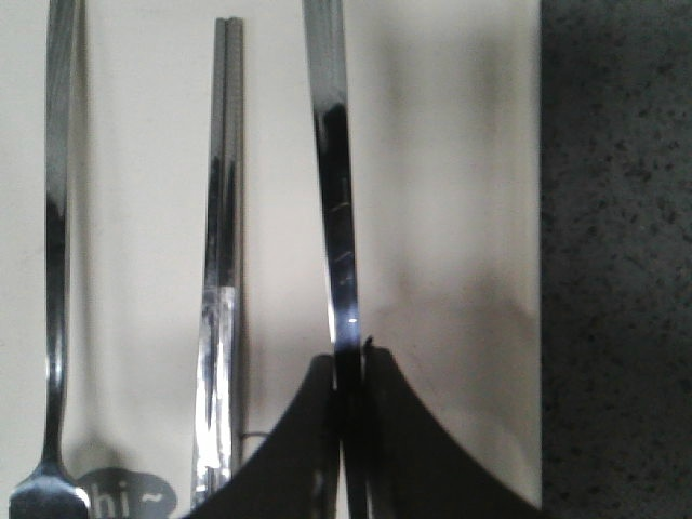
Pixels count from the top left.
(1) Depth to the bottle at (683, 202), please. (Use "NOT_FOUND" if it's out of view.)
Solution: NOT_FOUND
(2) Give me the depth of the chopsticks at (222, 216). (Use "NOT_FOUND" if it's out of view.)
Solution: around 15 centimetres
